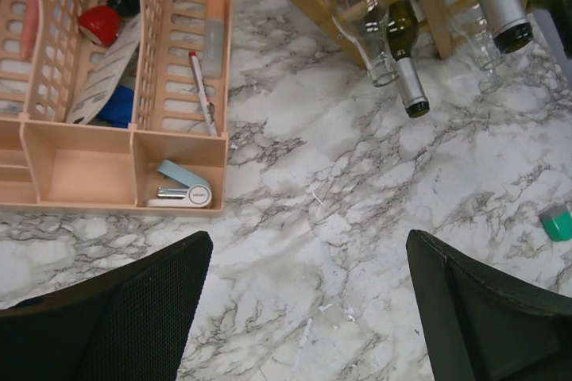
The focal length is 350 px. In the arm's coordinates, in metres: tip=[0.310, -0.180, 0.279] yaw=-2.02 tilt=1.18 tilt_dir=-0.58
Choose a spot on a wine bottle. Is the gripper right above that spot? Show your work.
Wine bottle: pixel (510, 25)
Going straight down, the gripper lands at: (244, 274)
Error right in the picture ≈ 0.177 m
Error up in the picture ≈ 0.188 m
Picture right, in the arm's axes = (cos(yaw), sin(yaw)) = (cos(-2.02), sin(-2.02)) = (-0.434, -0.901)
Picture up, in the arm's axes = (-sin(yaw), cos(yaw)) = (0.901, -0.434)
Move = error right * picture right + error up * picture up = 0.177 * (-0.434, -0.901) + 0.188 * (0.901, -0.434) = (0.093, -0.241) m
Goal = tip + move = (0.310, -0.180) + (0.093, -0.241) = (0.403, -0.421) m
Distance to move = sqrt(0.093^2 + (-0.241)^2) = 0.258 m
Lined up (within 0.02 m)? 0.258 >= 0.02, so no
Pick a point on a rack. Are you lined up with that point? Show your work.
Rack: pixel (65, 167)
Going straight down, the gripper lands at: (244, 274)
Error right in the picture ≈ -0.183 m
Error up in the picture ≈ 0.096 m
Picture right, in the arm's axes = (cos(yaw), sin(yaw)) = (cos(-2.02), sin(-2.02)) = (-0.434, -0.901)
Picture up, in the arm's axes = (-sin(yaw), cos(yaw)) = (0.901, -0.434)
Move = error right * picture right + error up * picture up = -0.183 * (-0.434, -0.901) + 0.096 * (0.901, -0.434) = (0.166, 0.123) m
Goal = tip + move = (0.310, -0.180) + (0.166, 0.123) = (0.476, -0.057) m
Distance to move = sqrt(0.166^2 + 0.123^2) = 0.207 m
Lined up (within 0.02 m)? 0.207 >= 0.02, so no
